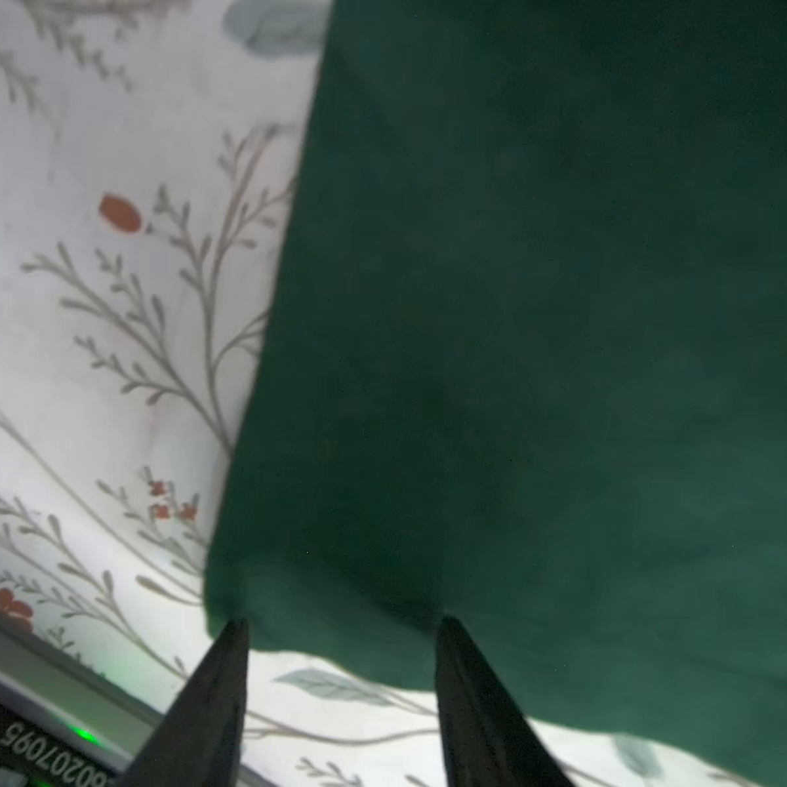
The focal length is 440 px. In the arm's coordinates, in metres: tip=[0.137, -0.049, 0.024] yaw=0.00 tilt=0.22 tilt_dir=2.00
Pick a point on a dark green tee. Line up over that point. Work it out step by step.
Dark green tee: at (607, 427)
Spot straight below the gripper: (339, 611)
Gap right in the picture ~ 0.053 m
Gap up in the picture ~ 0.045 m
Picture right, in the arm's axes = (cos(yaw), sin(yaw)) = (cos(0.00), sin(0.00)) = (1.000, 0.000)
Picture up, in the arm's axes = (-sin(yaw), cos(yaw)) = (0.000, 1.000)
Move = gap right * picture right + gap up * picture up = 0.053 * (1.000, 0.000) + 0.045 * (0.000, 1.000) = (0.053, 0.045) m
Target = tip + move = (0.137, -0.049) + (0.053, 0.045) = (0.190, -0.004) m
Distance to move = sqrt(0.053**2 + 0.045**2) = 0.070 m
Already lined up (within 0.02 m)? 0.070 >= 0.02, so no
